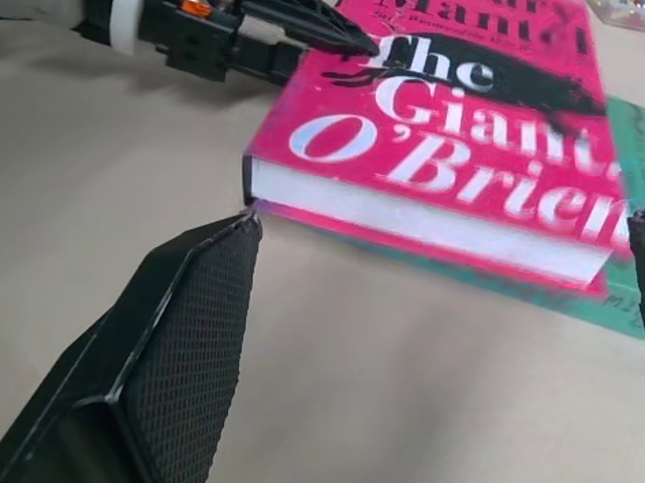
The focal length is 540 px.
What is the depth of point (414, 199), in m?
0.223
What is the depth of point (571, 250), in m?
0.231
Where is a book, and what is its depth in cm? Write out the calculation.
Position in the image: (457, 145)
Edges: (296, 72), (615, 159)
Size in pixels = √((615 - 296)² + (159 - 72)²) = 331 px
Actual size ≈ 16.3 cm
Depth = focal length × actual size / size in pixels = 540 × 16.3 / 331 = 26.6 cm
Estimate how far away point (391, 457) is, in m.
0.197
